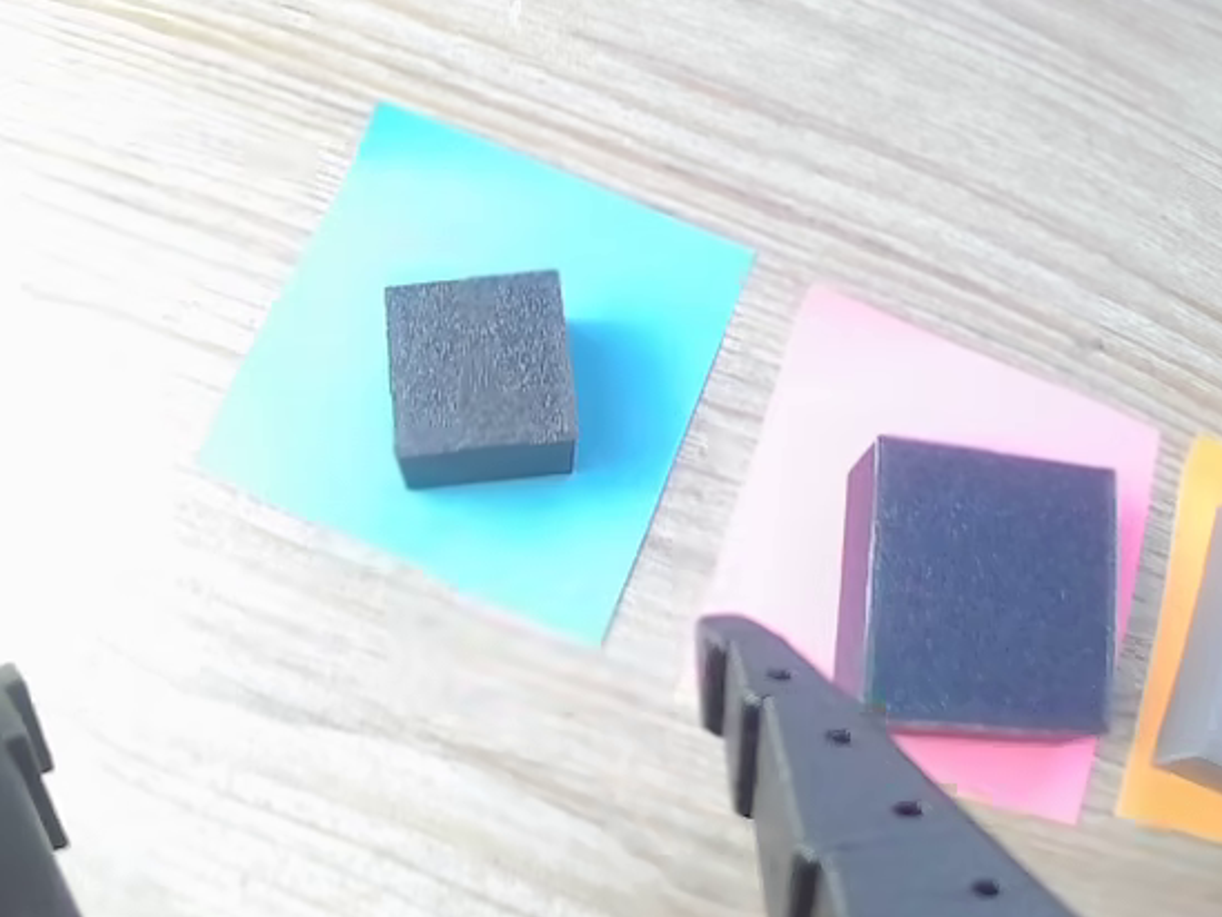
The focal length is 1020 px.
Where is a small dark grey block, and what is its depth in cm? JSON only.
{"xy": [479, 363], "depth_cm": 25.1}
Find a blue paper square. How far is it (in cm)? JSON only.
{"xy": [439, 203], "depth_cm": 29.3}
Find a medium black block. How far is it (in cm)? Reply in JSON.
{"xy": [980, 553], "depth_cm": 23.5}
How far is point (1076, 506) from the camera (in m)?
0.24
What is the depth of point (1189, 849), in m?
0.23
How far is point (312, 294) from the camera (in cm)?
28.1
